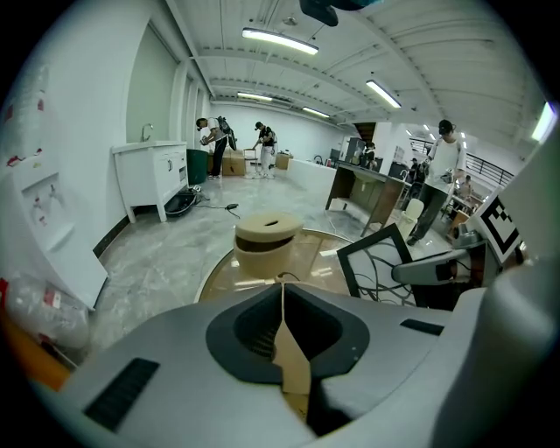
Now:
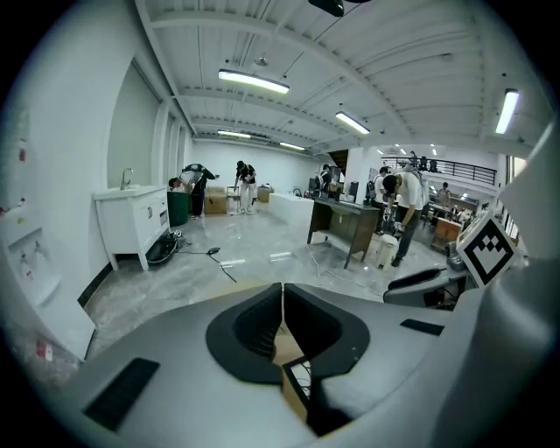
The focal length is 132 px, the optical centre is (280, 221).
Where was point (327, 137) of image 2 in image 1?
[354, 107]
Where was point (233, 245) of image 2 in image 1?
[251, 203]
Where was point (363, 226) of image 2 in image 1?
[386, 197]
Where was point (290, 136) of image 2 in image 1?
[314, 101]
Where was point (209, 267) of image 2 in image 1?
[227, 220]
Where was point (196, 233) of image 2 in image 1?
[214, 190]
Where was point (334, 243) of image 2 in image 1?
[352, 213]
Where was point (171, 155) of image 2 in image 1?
[189, 116]
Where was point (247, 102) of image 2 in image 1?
[270, 63]
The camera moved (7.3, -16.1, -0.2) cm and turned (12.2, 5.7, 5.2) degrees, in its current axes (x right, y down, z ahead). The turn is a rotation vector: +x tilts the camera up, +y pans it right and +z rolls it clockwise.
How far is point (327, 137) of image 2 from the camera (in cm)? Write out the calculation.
Match in image 1: (354, 107)
Lens distortion: too large to triangulate
Depth ≈ 449.8 cm
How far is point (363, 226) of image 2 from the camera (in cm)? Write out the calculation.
Match in image 1: (386, 197)
Lens distortion: too large to triangulate
Depth ≈ 142.3 cm
